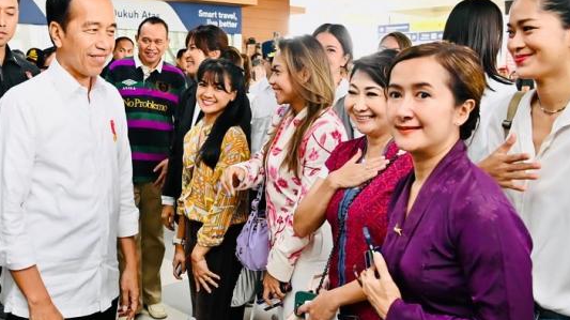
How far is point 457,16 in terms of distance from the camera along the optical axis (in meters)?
2.12

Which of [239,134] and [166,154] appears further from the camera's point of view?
[166,154]

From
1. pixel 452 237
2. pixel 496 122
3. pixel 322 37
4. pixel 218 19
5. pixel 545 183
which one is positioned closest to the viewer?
pixel 452 237

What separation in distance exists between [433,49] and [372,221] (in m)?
0.54

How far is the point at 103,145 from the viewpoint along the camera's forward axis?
1688 mm

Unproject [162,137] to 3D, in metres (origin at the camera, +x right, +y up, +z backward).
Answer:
(-0.75, 0.14, -3.33)

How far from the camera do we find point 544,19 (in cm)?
131

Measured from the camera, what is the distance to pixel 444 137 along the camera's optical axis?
3.67 ft

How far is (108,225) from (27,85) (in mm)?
486

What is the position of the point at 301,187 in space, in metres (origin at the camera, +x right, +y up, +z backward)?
(0.06, -0.10, -2.01)

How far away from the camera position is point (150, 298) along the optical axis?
3477mm

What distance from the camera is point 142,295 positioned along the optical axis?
3484 mm

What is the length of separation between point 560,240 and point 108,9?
136 cm

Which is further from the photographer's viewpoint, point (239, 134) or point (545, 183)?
point (239, 134)

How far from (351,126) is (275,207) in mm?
851

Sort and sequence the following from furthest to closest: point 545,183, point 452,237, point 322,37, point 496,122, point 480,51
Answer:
point 322,37 > point 480,51 > point 496,122 > point 545,183 > point 452,237

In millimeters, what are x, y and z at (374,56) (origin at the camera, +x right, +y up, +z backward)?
(290, 335, -1773)

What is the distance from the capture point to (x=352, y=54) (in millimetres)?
3357

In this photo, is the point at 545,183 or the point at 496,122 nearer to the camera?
the point at 545,183

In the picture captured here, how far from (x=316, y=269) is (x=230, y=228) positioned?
57cm

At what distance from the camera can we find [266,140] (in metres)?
2.43

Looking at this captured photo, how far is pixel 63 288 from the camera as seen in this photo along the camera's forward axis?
5.28 feet

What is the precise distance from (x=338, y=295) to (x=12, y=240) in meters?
0.89
